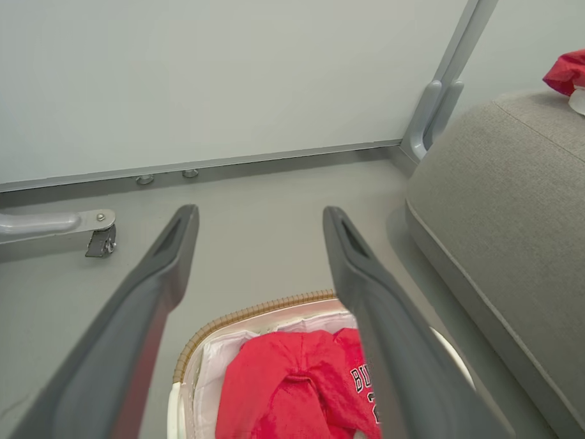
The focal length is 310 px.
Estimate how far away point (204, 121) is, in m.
0.61
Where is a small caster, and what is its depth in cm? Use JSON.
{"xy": [101, 241], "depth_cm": 53.9}
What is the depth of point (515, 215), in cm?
38.9
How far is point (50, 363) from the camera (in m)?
0.44
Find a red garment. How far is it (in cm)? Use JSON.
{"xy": [297, 390], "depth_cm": 34.3}
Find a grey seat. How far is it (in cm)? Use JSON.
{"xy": [533, 192], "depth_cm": 37.1}
